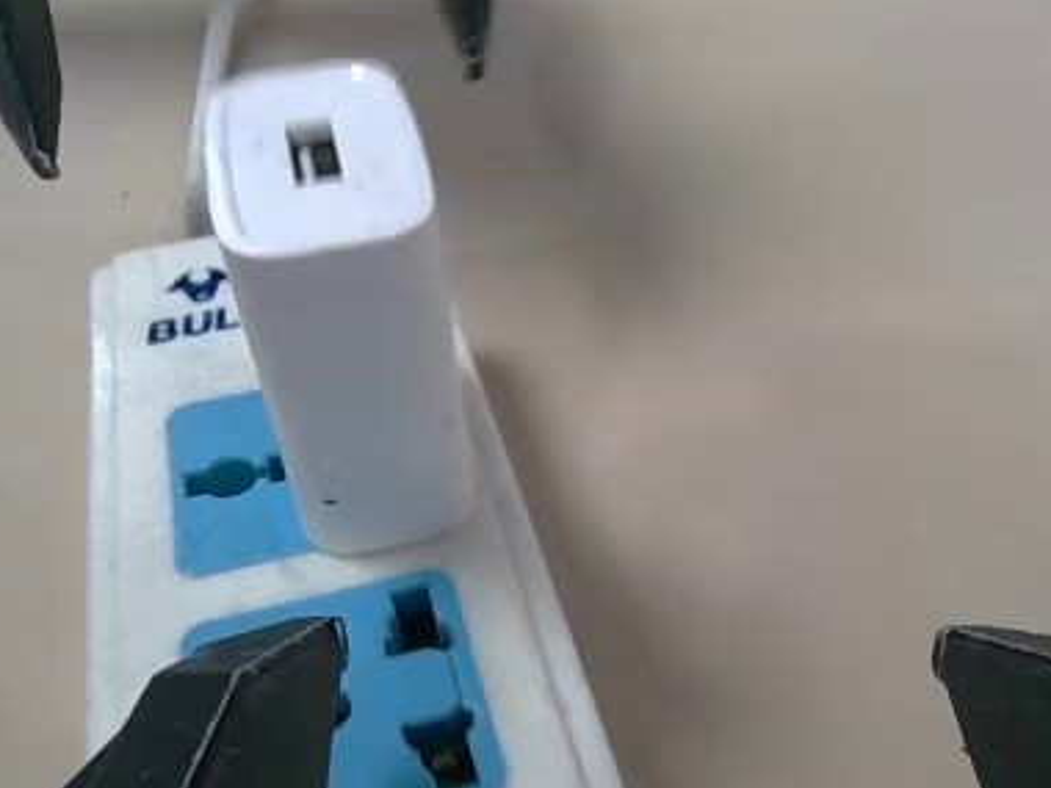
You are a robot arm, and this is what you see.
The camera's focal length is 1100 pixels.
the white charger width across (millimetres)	23
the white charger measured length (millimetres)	61
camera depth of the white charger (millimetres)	119
